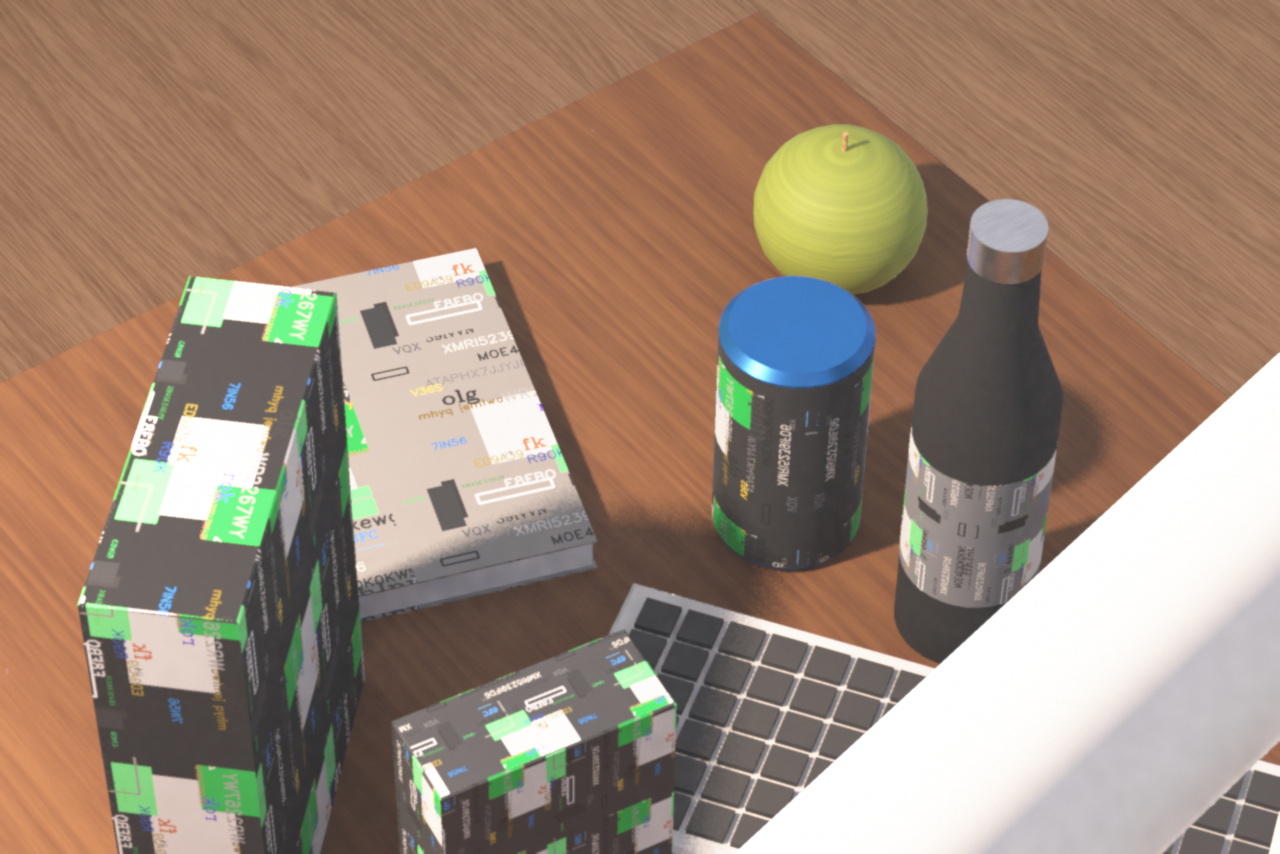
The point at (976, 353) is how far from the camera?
1.37 metres.
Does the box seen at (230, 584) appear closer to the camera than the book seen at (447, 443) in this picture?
Yes.
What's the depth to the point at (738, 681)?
1.46 metres.
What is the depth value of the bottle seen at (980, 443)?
1.39 metres.
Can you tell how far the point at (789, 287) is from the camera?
1.48 metres.
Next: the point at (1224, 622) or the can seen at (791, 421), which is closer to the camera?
The point at (1224, 622).
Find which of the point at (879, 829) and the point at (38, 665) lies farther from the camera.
The point at (38, 665).
